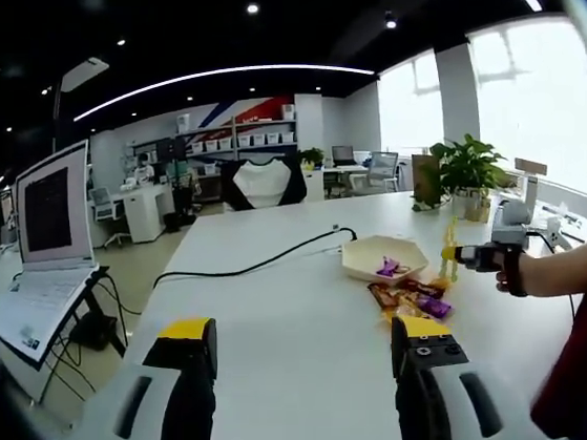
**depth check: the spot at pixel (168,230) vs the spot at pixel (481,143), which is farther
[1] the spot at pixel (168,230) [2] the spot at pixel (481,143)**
[1]

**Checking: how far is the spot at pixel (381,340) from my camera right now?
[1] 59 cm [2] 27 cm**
[2]

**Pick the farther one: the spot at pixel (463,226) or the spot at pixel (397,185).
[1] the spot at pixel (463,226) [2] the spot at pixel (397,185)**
[2]

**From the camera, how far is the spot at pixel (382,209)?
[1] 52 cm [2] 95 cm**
[2]

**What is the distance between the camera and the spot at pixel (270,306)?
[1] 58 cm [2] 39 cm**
[2]

